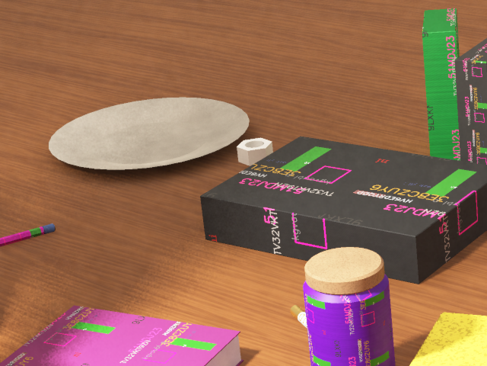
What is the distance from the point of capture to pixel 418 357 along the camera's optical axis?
1375mm

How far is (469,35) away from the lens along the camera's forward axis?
233.7 centimetres

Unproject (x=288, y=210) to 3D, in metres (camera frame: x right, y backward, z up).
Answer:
(0.047, -1.657, -0.029)

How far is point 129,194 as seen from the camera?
1892mm

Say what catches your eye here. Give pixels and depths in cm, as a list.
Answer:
- box (441, 81): 182.5 cm

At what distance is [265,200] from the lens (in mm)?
1689

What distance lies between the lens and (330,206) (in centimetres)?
165.6

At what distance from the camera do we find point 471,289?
1.561 meters

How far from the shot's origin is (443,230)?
5.271 feet

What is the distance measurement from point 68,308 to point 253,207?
0.226 m

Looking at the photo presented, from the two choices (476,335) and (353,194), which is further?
(353,194)

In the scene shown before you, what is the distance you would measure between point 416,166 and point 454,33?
17.5 centimetres

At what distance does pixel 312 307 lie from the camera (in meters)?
1.348

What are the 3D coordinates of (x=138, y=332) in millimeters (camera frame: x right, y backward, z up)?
(-100, -1483, -140)

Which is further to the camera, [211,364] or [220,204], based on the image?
[220,204]

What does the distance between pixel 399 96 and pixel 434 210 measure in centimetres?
52.2

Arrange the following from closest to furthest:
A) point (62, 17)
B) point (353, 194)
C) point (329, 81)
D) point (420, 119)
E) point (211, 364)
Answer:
point (211, 364) → point (353, 194) → point (420, 119) → point (329, 81) → point (62, 17)

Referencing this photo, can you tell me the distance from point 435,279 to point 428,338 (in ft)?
0.631
